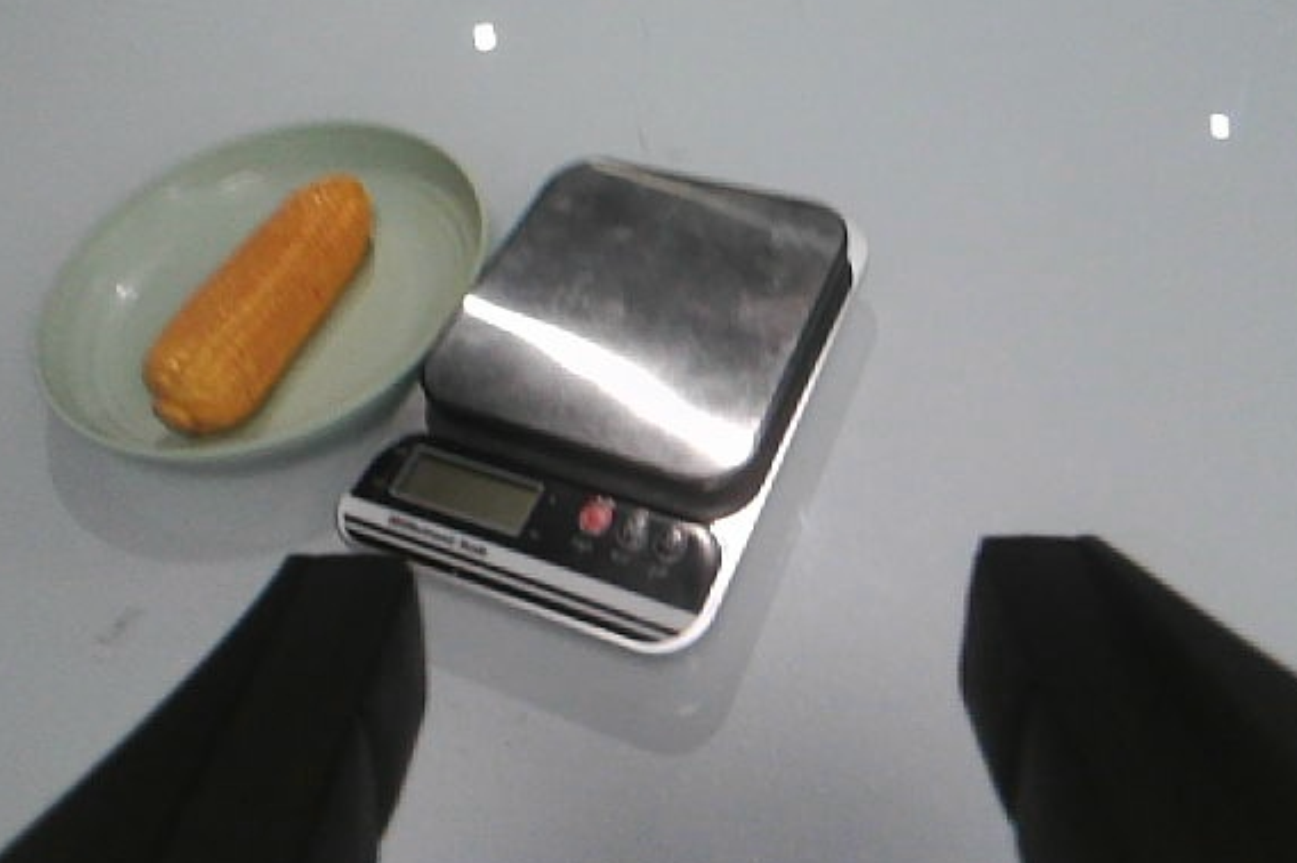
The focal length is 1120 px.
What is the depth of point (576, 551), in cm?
37.9
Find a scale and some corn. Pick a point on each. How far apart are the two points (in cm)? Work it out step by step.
Scale: pixel (638, 320), depth: about 42.7 cm
Corn: pixel (261, 302), depth: about 45.8 cm
Difference in the image plane: about 15.4 cm
Depth difference = 45.8 - 42.7 = 3.1 cm
Straight-line distance = sqrt(difference in the image plane^2 + depth difference^2) = sqrt(15.4^2 + 3.1^2) = 15.7 cm
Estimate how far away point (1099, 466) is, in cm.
40.4
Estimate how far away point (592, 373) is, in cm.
41.3
